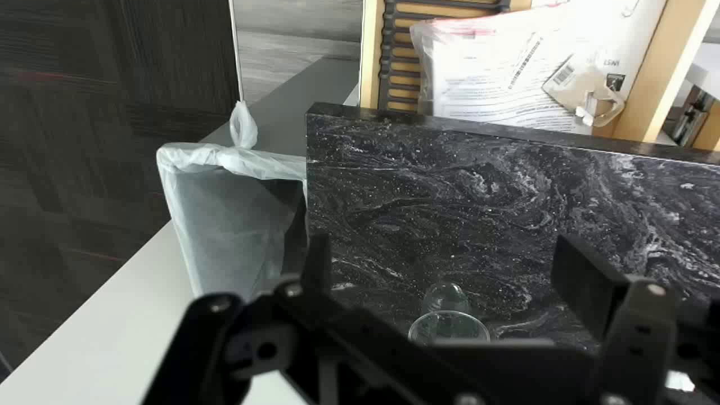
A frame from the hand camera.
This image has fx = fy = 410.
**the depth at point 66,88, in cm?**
151.0 cm

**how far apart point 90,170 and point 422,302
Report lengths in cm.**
164.3 cm

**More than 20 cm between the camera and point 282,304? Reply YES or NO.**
NO

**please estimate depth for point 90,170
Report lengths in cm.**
168.4 cm

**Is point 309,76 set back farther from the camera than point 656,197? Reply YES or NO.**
YES

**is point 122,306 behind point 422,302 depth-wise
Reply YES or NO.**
YES

